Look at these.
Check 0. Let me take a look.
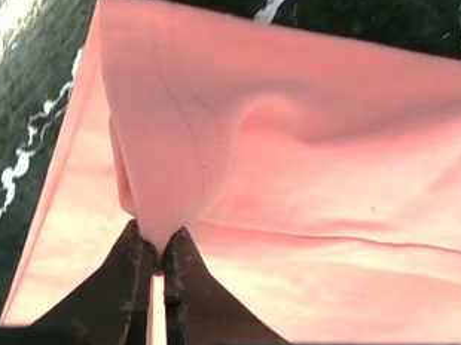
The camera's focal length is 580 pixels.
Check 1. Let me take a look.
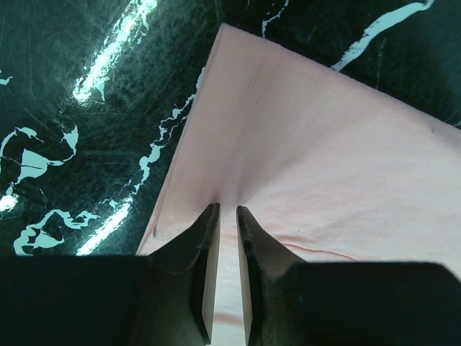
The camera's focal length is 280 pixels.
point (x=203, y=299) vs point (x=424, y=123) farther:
point (x=424, y=123)
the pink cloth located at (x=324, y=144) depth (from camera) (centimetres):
14
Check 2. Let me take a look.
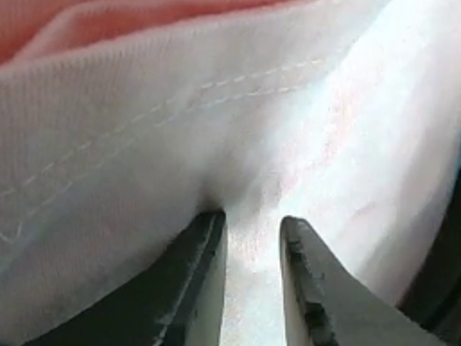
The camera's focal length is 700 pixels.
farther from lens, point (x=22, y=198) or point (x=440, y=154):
point (x=440, y=154)
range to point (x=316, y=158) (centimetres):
16
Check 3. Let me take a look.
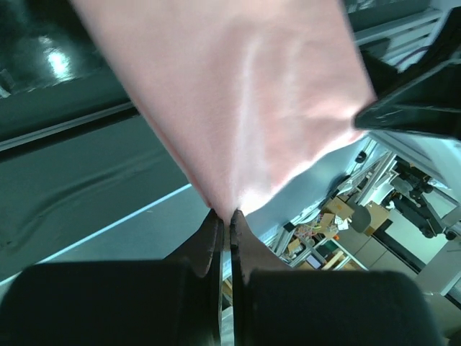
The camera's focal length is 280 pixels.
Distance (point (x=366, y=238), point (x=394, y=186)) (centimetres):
276
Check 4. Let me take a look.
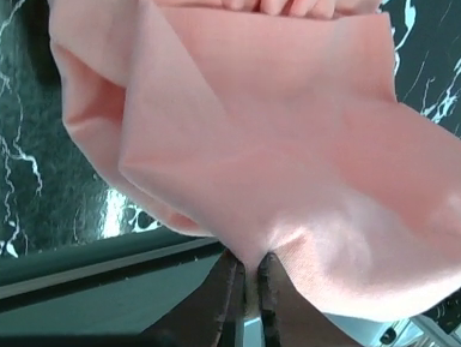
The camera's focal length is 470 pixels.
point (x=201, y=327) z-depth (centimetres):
8
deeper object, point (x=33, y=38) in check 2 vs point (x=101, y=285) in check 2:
point (x=101, y=285) in check 2
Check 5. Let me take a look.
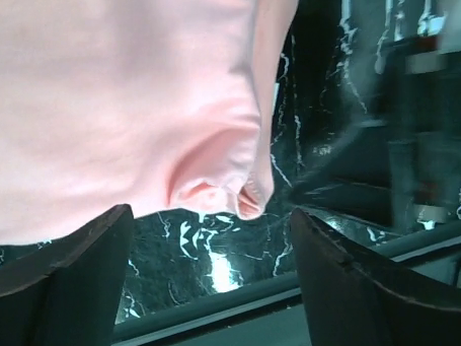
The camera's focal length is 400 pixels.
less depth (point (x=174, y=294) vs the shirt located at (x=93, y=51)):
shirt located at (x=93, y=51)
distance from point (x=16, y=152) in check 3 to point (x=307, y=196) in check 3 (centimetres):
70
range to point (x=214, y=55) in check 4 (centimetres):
24
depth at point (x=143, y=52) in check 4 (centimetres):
19
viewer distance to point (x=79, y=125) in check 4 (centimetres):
21
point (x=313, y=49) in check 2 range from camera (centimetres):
12
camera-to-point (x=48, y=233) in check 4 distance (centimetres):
28
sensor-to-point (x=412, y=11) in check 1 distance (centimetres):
11
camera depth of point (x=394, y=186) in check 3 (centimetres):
138
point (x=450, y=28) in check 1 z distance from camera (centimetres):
12
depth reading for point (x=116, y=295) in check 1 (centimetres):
3
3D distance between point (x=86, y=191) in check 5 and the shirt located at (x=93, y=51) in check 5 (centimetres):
9
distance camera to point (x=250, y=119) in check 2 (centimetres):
13
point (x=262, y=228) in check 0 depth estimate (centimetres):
22
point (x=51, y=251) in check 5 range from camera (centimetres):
10
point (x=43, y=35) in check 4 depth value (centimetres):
21
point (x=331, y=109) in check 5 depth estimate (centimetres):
31
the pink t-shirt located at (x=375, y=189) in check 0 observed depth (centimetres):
22
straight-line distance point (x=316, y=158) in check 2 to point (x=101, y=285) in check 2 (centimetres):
6
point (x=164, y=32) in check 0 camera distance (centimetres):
20
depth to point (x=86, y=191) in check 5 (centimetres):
25
